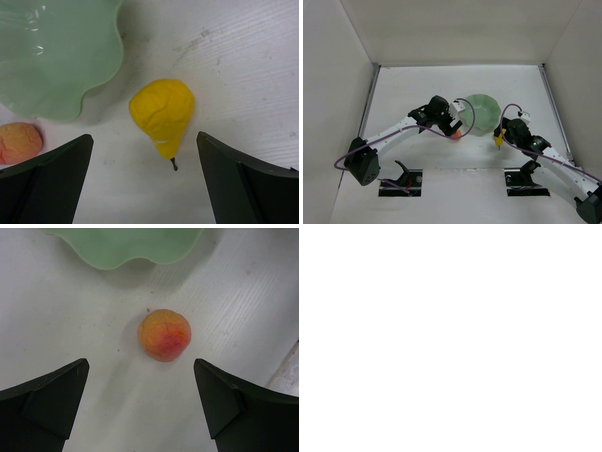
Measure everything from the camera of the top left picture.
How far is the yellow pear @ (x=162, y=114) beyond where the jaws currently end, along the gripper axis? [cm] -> 2.5
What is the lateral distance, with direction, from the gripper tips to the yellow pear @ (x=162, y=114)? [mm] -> 16 right
